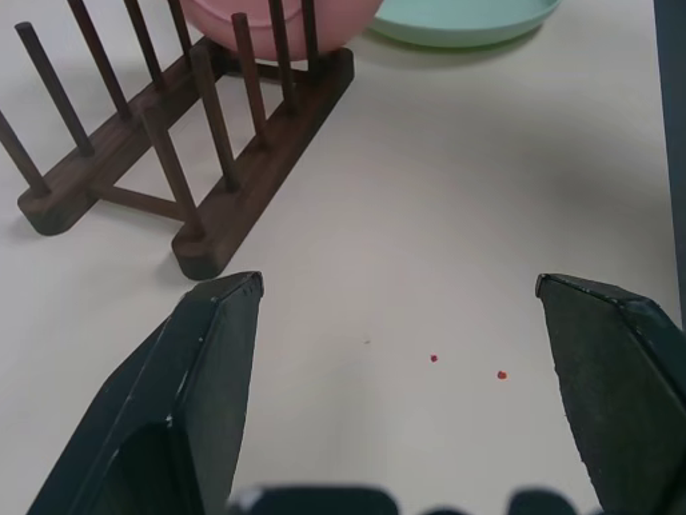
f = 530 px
### Using depth, how far is pixel (574, 328) from the rack at (186, 123)?
301 millimetres

### By how much does the camera's distance to pixel (438, 368) exceed its distance to pixel (574, 328)?
124 millimetres

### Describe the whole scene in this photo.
A dark wooden rack with upright pegs stands on a white surface, with two pieces of rounded dishware near the top edge. The two dark jaws of a gripper reach in from the lower left and right. A couple of small red spots are visible on the surface between them.

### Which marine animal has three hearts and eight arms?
The octopus

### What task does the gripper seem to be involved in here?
Probably putting dishes in a rack

### Give the range difference of pixel (514, 51) relative to pixel (278, 471).
182 millimetres

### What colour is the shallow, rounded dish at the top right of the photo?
It is a pale mint green.

